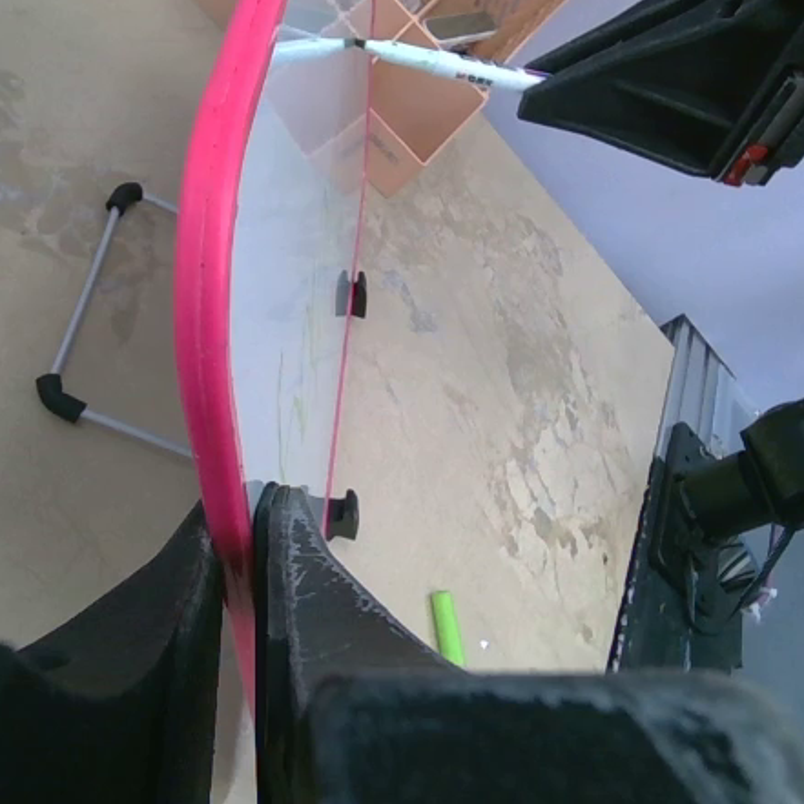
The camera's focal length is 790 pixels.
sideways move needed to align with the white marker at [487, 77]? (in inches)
Looks like 3.3 in right.
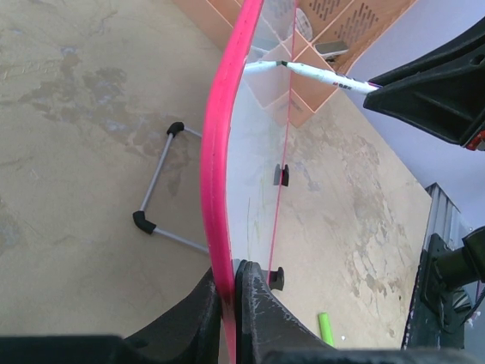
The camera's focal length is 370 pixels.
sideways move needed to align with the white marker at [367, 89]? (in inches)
Looks like 3.7 in right.
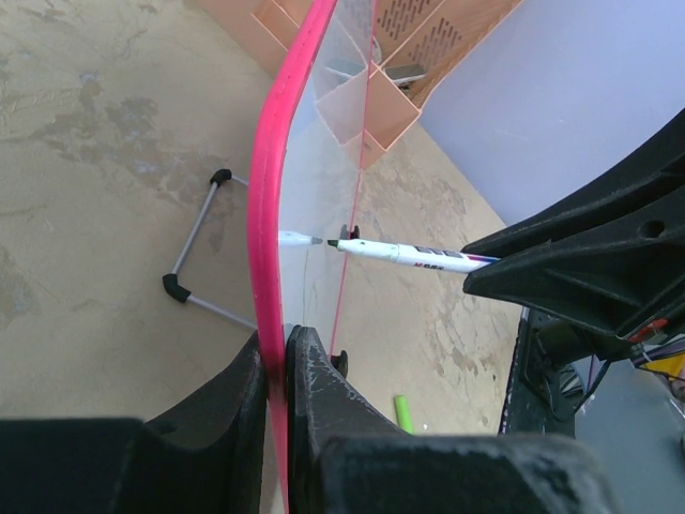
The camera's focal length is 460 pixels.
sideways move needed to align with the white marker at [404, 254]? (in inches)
Looks like 2.1 in right.
